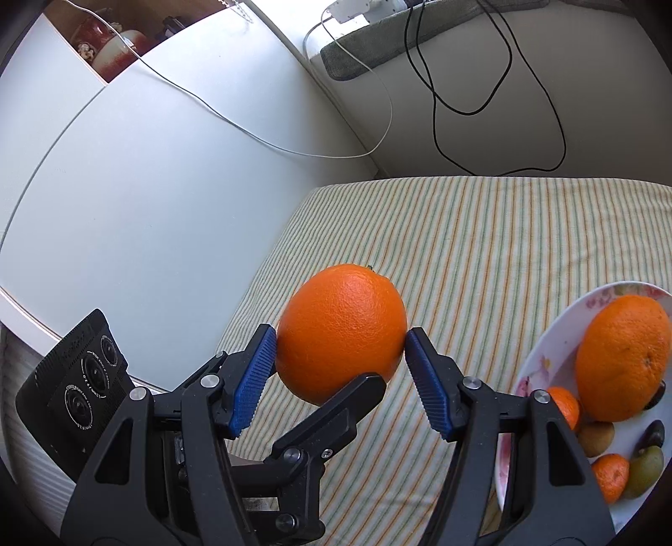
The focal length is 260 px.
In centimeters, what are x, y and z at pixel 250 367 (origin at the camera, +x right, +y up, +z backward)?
(-3.0, -3.5, -8.1)

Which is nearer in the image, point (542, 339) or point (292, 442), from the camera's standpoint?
point (292, 442)

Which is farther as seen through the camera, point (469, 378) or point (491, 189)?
point (491, 189)

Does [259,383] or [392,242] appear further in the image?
[392,242]

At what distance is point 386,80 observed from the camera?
358 mm

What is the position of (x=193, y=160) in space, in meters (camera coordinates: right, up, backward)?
(-0.204, 0.150, -0.308)

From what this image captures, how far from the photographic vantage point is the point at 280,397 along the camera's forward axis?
0.792 ft

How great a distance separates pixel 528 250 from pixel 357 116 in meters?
0.428

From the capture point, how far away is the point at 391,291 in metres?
0.112

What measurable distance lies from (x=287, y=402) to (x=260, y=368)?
0.176 metres

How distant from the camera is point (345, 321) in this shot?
0.098m

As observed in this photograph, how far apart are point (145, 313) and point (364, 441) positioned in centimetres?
31.5

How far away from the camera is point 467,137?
0.379m

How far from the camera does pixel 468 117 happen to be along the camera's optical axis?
13.54 inches

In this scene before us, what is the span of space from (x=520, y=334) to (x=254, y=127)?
44.0cm

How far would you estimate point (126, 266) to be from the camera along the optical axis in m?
0.258

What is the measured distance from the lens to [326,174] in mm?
484
